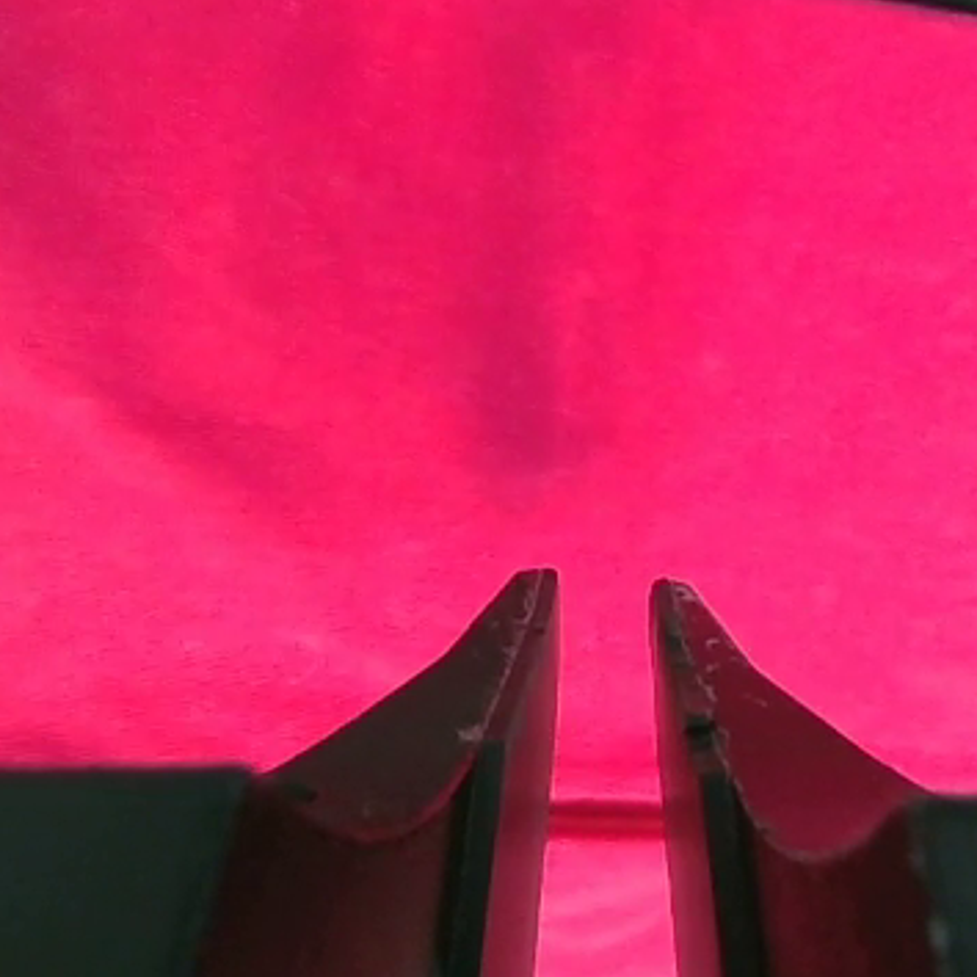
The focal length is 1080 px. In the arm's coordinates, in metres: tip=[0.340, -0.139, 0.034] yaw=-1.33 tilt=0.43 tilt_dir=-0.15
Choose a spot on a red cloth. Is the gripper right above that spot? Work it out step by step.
Red cloth: pixel (258, 260)
Spot straight below the gripper: (584, 527)
Gap right in the image ≈ -0.043 m
Gap up in the image ≈ 0.044 m
Image right, in the arm's axes = (cos(yaw), sin(yaw)) = (cos(-1.33), sin(-1.33)) = (0.238, -0.971)
Image up, in the arm's axes = (-sin(yaw), cos(yaw)) = (0.971, 0.238)
Move = gap right × image right + gap up × image up = -0.043 × (0.238, -0.971) + 0.044 × (0.971, 0.238) = (0.032, 0.052) m
Target = tip + move = (0.340, -0.139) + (0.032, 0.052) = (0.372, -0.087) m
Length of the move = √(0.032² + 0.052²) = 0.061 m
Lined up (within 0.02 m)? 0.061 ≥ 0.02, so no
